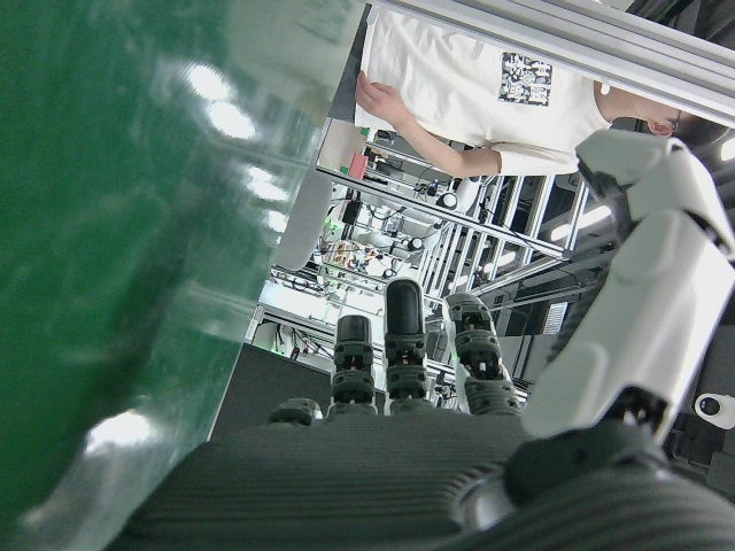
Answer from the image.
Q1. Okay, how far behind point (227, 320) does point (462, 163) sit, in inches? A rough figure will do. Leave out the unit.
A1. 38

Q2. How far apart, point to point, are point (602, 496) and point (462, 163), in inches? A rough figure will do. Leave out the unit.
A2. 46

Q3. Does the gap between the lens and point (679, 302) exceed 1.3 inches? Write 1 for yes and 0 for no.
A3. 1

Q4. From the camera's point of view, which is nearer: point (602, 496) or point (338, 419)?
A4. point (602, 496)

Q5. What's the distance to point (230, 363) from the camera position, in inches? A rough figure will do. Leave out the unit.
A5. 10

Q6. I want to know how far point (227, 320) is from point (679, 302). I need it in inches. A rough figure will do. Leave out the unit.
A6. 7

